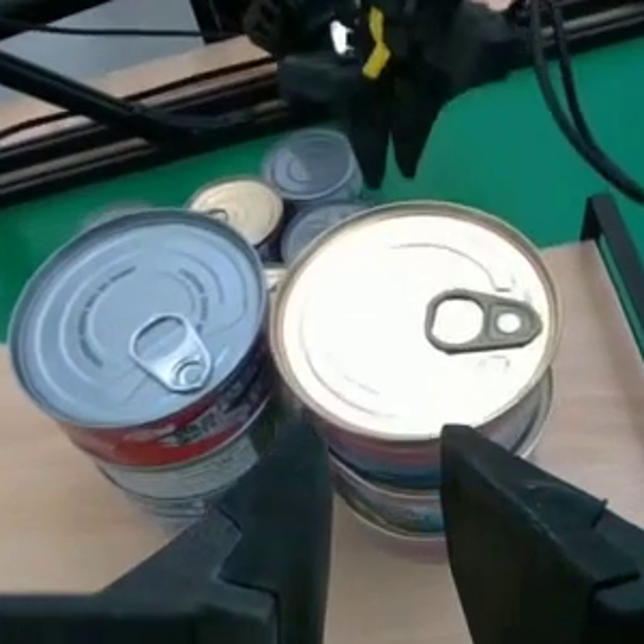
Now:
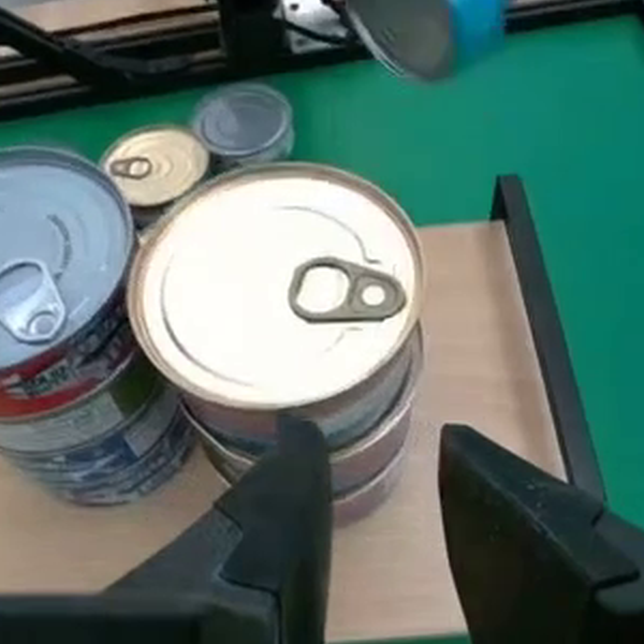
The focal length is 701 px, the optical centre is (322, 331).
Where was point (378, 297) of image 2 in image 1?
[514, 324]
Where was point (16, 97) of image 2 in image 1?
[92, 163]
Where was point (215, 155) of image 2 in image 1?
[288, 200]
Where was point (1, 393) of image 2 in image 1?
[155, 443]
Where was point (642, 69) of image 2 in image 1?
out of view
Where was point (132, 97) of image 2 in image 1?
[201, 152]
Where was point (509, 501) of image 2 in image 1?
on the gripper
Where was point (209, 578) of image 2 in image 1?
on the gripper
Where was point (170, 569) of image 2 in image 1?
on the gripper
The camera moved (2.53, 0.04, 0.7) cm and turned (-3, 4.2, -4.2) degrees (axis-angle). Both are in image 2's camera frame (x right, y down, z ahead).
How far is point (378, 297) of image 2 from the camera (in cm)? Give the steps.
Same point in image 1: (514, 324)
Lens distortion: small
Corrected for the turn = (514, 324) rotated by (3, -4.2, 4.2) degrees = (461, 300)
Parallax in x = 461 - 378 = 83 px
Pixels from centre = 461 - 322 = 139 px
Depth = (focal length × move right - pixels from centre × move ahead) / parallax = (701 × 2.53 - 139 × 0.7) / 83 = (1773.53 - 97.3) / 83 = 1676.23 / 83 = 20.2 cm
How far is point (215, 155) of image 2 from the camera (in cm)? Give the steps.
Same point in image 1: (288, 200)
Lens distortion: small
Corrected for the turn = (288, 200) rotated by (3, -4.2, 4.2) degrees = (247, 157)
Parallax in x = 247 - 215 = 32 px
Pixels from centre = 247 - 322 = -75 px
Depth = (focal length × move right - pixels from centre × move ahead) / parallax = (701 × 2.53 - (-75) × 0.7) / 32 = (1773.53 - (-52.5)) / 32 = 1826.03 / 32 = 57.1 cm
